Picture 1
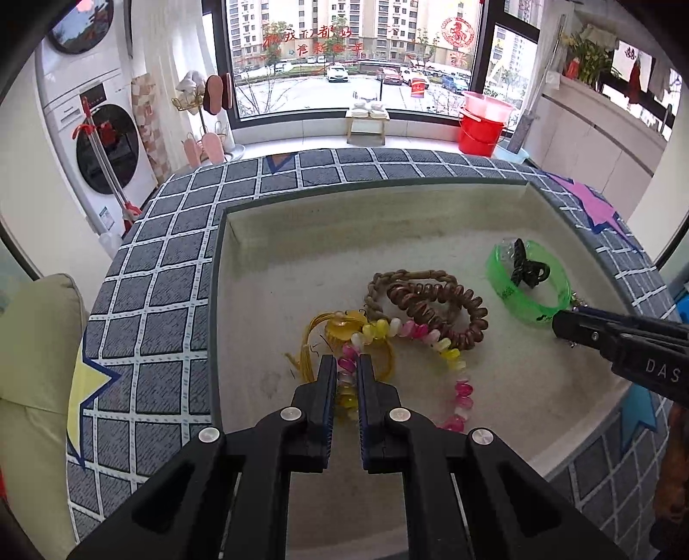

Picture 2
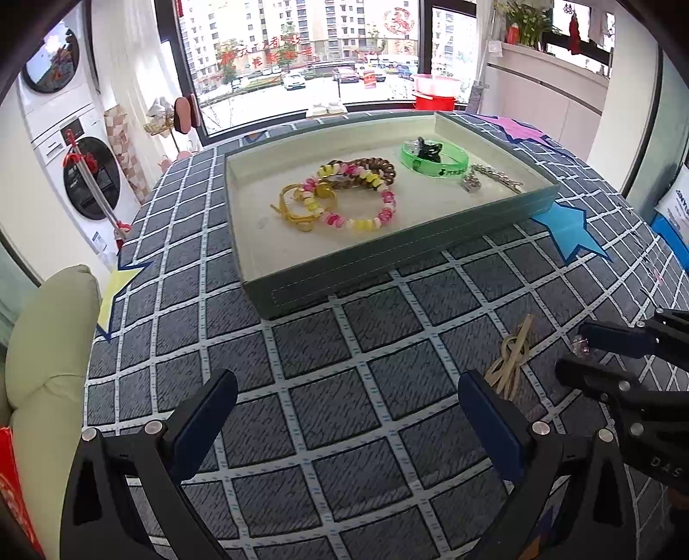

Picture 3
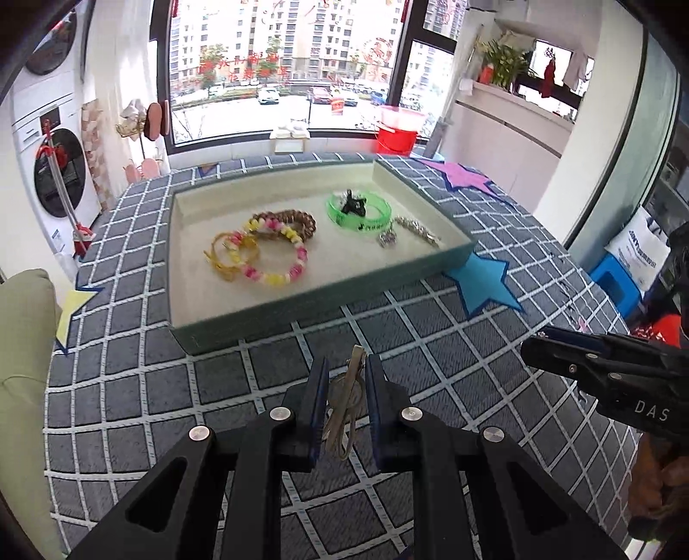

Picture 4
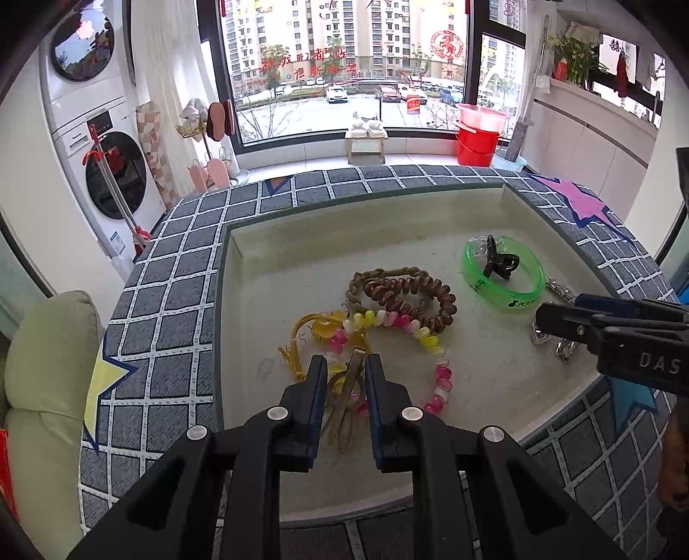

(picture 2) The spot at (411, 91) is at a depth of 58 inches.
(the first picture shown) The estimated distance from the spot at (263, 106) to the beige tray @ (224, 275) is 75 inches.
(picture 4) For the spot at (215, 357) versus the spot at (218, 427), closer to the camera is the spot at (218, 427).
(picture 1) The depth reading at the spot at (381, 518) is 3 inches.
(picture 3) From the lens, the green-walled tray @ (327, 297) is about 8 inches away.
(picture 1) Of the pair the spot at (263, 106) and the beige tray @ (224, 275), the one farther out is the spot at (263, 106).
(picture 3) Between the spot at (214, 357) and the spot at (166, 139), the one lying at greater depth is the spot at (166, 139).
